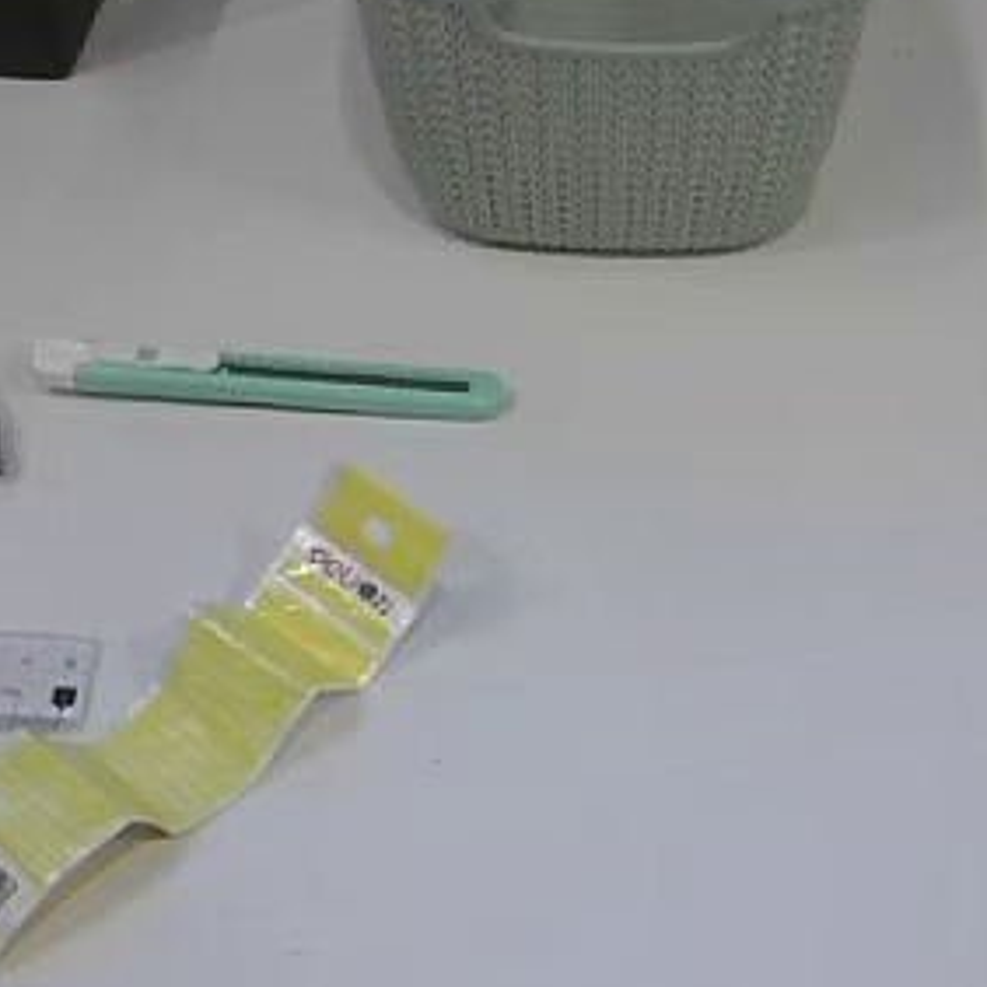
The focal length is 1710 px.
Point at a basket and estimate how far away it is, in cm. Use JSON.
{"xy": [579, 96], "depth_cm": 47.7}
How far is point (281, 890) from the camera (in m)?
0.390
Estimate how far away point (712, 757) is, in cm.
42.0
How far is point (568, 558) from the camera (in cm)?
45.8
